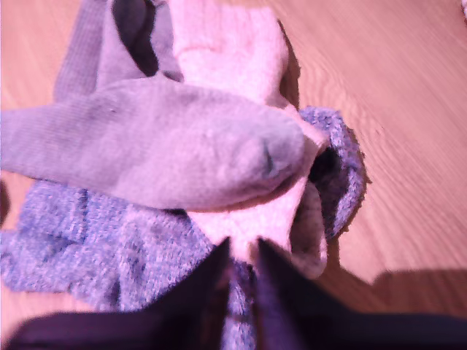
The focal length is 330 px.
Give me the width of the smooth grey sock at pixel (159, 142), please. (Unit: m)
I'd say 0.071 m.
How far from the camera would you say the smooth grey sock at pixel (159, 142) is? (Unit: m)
0.186 m, roughly.
